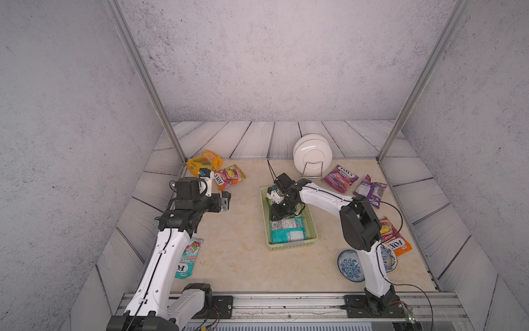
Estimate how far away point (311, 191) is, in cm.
67.4
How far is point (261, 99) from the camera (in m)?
0.99
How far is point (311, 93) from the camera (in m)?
0.97
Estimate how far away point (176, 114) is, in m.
1.05
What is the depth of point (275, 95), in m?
0.97
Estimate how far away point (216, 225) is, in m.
0.97
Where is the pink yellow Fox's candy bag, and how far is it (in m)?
(224, 178), 1.121 m
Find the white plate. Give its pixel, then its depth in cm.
(312, 153), 104.0 cm
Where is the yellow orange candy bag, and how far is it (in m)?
(208, 160), 1.174 m
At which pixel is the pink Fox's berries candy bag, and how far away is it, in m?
(340, 179), 1.110 m
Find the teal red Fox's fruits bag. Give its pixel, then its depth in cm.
(186, 265), 82.6 cm
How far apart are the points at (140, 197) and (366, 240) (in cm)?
84.4
